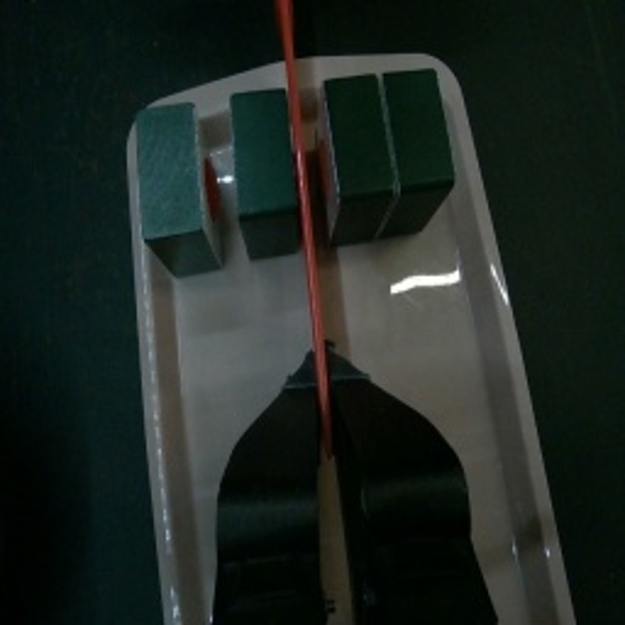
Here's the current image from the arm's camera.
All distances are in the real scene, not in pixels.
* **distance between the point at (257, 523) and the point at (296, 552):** 0.8 centimetres
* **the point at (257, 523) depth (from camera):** 7.1 centimetres
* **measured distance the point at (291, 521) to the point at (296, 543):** 0.3 centimetres
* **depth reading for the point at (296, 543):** 7.1 centimetres
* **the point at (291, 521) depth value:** 7.1 centimetres
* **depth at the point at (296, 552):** 7.1 centimetres
